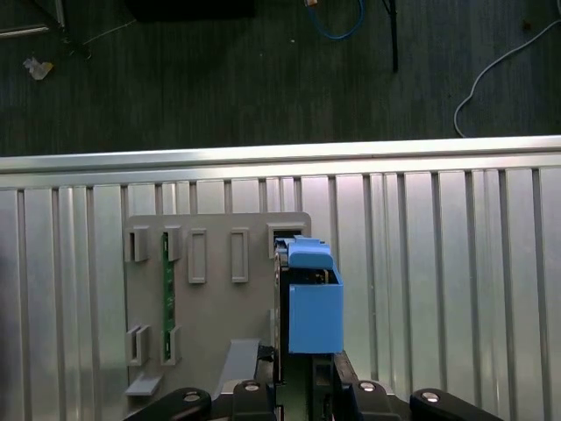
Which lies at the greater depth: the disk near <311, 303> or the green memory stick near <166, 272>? the green memory stick
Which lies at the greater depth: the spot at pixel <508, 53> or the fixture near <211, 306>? the spot at pixel <508, 53>
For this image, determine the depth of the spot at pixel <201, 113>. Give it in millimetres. ~1213 millimetres
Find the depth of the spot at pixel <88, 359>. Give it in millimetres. ~393 millimetres
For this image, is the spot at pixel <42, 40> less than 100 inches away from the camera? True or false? true
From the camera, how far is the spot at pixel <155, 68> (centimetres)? ~121.3 centimetres
